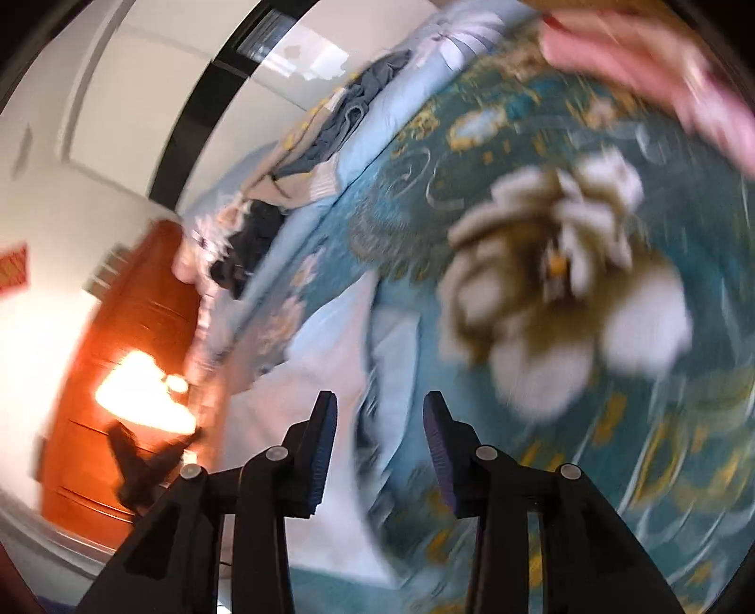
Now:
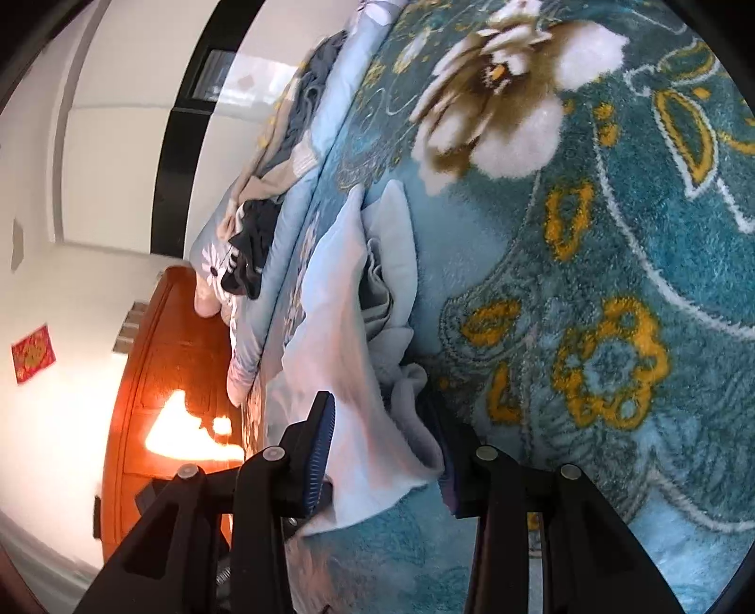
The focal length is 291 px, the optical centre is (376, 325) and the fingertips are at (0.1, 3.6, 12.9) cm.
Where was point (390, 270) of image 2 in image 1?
[385, 416]
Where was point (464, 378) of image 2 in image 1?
[418, 519]
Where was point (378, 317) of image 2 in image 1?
[366, 455]
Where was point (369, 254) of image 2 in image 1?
[369, 390]
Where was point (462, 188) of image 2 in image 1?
[469, 381]
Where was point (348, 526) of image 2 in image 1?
[310, 570]
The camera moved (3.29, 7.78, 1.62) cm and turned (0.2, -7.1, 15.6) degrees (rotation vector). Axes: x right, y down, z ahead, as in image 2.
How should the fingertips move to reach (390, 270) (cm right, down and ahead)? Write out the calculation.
In image 1: (385, 416)
Lens distortion: small
With the camera's turn undone = (385, 416) rotated by (-0.2, 7.1, -15.6) degrees = (446, 408)
Disparity in y = 408 − 270 = 138 px
Pixels from centre = 408 − 325 = 83 px
Depth = (focal length × move down − pixels from centre × move ahead) / disparity = (291 × 7.78 − 83 × 1.62) / 138 = (2263.98 − 134.46) / 138 = 2129.52 / 138 = 15.4 cm
Right of the camera = (x − centre x) × depth / focal length = (390 − 376) × 15.4 / 291 = 0.7 cm
Down from the camera = (y − centre y) × depth / focal length = (270 − 325) × 15.4 / 291 = -2.9 cm
From the fingertips = (right, down, depth) − fingertips = (0.7, -2.9, 15.4) − (0.1, 3.6, 12.9) = (0.6, -6.5, 2.5) cm
Between the fingers? no
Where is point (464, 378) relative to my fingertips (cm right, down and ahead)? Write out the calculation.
In image 1: (418, 519)
Lens distortion: too large to triangulate
Depth by eye ≈ 11.4 cm
Right of the camera ≈ 3.6 cm
Down from the camera ≈ 2.2 cm
From the fingertips = (right, down, depth) − fingertips = (3.6, 2.2, 11.4) − (0.1, 3.6, 12.9) = (3.5, -1.4, -1.5) cm
Between the fingers? no
